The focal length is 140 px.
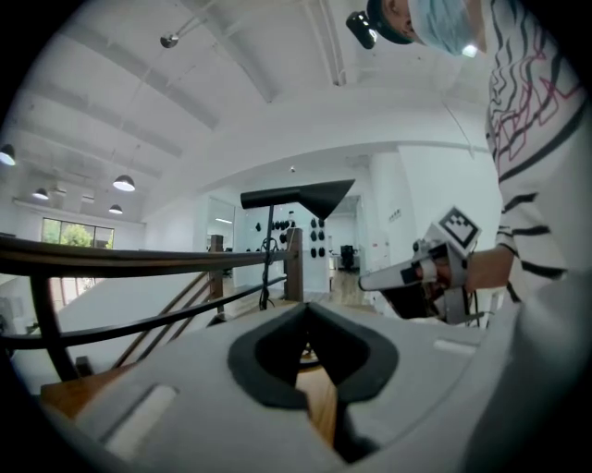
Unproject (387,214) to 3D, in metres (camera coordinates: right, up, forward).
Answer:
(1.513, 0.349, 2.235)

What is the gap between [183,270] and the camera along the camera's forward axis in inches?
15.56

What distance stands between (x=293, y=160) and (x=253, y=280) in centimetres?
339.3

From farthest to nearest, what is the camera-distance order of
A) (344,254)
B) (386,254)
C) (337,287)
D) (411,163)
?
(344,254)
(337,287)
(386,254)
(411,163)

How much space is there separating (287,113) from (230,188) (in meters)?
2.731

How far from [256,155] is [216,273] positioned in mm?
1942

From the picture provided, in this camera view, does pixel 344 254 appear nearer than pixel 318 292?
No

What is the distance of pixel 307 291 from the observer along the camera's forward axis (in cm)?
347.9

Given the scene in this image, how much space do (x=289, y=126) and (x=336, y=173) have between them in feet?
6.820

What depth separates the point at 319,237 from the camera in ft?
11.913

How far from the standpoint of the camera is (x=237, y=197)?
3.970 metres

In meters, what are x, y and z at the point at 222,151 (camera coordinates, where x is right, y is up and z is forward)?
(-1.489, 1.560, 2.201)

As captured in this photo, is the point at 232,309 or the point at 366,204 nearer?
the point at 232,309

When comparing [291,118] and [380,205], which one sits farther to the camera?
[380,205]

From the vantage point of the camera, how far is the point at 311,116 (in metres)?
1.659

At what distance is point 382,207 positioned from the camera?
2.520m

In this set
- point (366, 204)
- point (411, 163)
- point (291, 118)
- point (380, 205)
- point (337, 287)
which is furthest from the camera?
point (337, 287)

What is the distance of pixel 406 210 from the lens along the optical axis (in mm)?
1393

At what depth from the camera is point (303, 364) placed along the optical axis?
0.292m

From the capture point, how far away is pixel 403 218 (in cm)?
150.2

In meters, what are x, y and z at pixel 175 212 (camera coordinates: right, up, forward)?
(-3.248, 0.579, 2.851)

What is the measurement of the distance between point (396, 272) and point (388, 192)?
7.911 feet

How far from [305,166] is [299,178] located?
0.402m
